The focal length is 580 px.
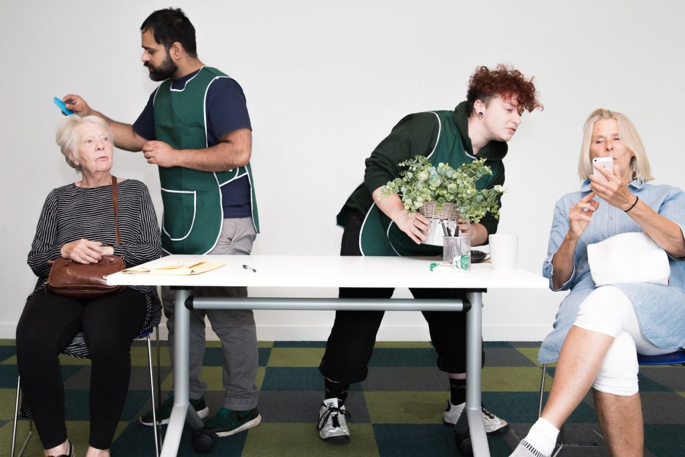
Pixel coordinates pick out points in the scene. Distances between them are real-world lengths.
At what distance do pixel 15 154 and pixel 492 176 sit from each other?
2943 millimetres

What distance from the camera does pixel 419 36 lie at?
3537 millimetres

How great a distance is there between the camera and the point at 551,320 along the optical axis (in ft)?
12.3

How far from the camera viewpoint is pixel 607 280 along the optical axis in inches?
70.0

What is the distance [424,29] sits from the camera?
353cm

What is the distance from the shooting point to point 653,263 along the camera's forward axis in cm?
175

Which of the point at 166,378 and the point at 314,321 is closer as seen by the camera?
the point at 166,378

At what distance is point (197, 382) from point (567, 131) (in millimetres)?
2679

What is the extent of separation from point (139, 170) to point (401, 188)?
88.5 inches

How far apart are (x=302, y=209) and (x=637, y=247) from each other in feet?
7.09

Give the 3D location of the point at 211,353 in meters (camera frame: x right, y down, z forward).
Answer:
(-0.77, 0.73, 3.40)

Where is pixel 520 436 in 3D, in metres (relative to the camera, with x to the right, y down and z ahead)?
(0.68, 0.80, 2.21)

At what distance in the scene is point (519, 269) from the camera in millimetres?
1789

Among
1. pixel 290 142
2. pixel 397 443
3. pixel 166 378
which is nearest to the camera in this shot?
pixel 397 443

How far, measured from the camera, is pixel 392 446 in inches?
84.2

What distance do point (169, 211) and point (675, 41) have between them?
127 inches

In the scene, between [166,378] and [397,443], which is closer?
[397,443]

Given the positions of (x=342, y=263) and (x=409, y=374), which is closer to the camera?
(x=342, y=263)

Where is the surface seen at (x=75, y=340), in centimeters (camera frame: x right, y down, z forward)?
(-87, 36, 189)

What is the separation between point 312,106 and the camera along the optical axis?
139 inches

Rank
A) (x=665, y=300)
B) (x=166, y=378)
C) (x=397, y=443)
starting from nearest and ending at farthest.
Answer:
(x=665, y=300) < (x=397, y=443) < (x=166, y=378)

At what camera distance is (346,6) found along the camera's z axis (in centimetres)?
350

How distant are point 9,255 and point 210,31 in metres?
1.87
